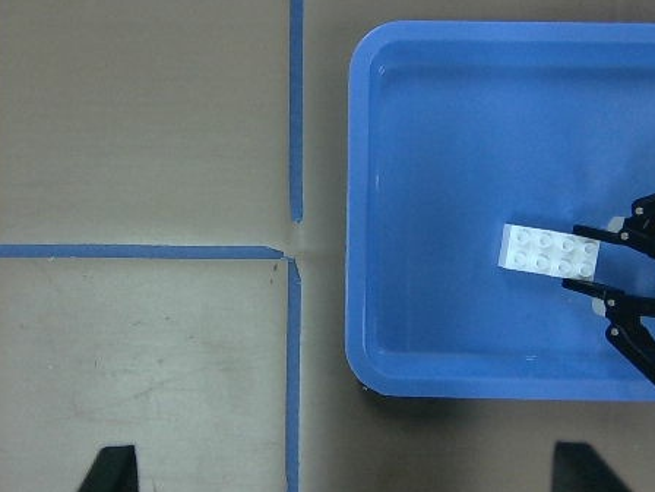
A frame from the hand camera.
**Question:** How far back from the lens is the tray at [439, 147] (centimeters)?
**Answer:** About 50.9 centimeters from the camera.

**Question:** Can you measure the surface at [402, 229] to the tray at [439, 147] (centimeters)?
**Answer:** They're about 6.7 centimeters apart.

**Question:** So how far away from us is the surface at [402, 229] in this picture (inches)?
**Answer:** Its depth is about 20.2 inches.

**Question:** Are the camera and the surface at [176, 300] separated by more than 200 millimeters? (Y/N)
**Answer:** Y.

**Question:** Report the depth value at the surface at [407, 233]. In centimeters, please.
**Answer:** Around 51.3 centimeters.

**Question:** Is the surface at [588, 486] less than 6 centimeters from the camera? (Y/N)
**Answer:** N.

